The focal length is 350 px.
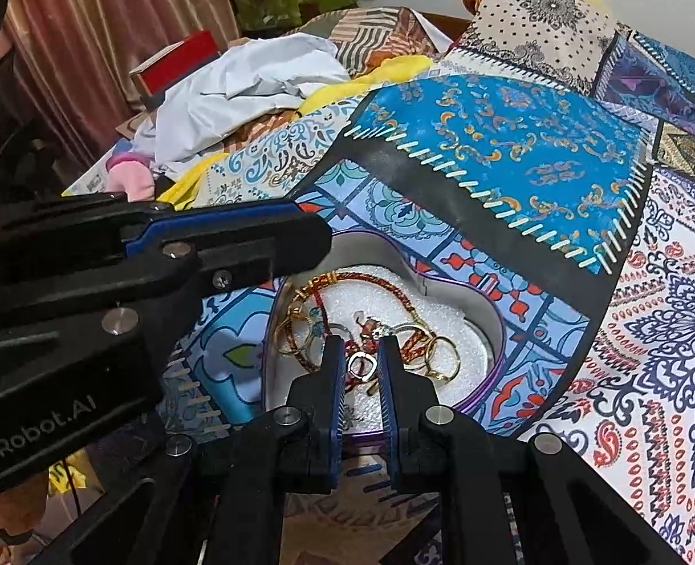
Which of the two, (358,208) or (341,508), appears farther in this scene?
(358,208)

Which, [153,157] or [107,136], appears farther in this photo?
[107,136]

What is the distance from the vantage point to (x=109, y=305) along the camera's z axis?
57 mm

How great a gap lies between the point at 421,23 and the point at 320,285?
2.916 feet

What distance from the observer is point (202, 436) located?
0.15m

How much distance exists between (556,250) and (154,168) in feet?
2.13

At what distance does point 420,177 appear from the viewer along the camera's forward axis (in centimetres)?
21.5

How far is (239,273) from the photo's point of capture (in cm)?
8.7

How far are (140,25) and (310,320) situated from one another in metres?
1.73

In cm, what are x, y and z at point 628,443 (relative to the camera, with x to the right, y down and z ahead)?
(10.5, 6.3, 9.0)

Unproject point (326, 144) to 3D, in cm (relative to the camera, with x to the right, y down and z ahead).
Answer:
(-1.7, -11.0, 26.5)

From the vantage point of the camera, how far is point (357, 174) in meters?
0.22

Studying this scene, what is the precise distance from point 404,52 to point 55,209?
0.90 metres

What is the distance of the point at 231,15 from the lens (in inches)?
49.38

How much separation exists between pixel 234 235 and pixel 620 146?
31.4cm

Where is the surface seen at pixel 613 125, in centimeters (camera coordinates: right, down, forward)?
(27.4, -15.6, 25.9)

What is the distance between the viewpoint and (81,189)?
0.67 meters

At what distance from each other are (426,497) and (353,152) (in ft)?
0.70

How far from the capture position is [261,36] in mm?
1312

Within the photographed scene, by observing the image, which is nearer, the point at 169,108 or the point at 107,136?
the point at 169,108

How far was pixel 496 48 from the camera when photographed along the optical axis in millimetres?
403

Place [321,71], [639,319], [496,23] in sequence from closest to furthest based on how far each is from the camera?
1. [639,319]
2. [496,23]
3. [321,71]

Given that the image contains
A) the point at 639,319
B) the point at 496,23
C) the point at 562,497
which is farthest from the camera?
the point at 496,23
